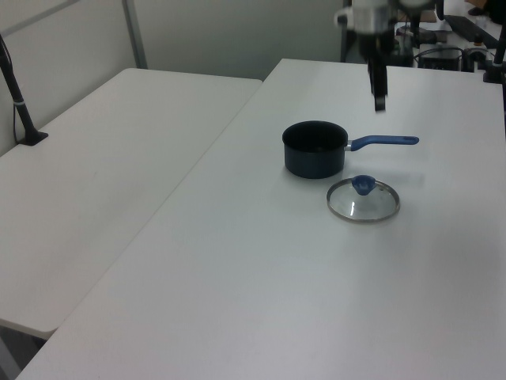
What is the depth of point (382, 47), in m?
0.971
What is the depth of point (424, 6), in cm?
81.8
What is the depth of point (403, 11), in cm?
84.0
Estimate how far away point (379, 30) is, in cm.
94.5
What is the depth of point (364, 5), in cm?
92.5
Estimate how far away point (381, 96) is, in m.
0.997
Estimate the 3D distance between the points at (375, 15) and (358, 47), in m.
0.084
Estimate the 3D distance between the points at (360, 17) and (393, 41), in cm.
9.3
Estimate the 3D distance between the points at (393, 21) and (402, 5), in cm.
11.5
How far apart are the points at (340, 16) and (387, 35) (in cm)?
10.7
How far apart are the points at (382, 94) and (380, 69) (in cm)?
5.2
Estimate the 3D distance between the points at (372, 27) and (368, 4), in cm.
4.5
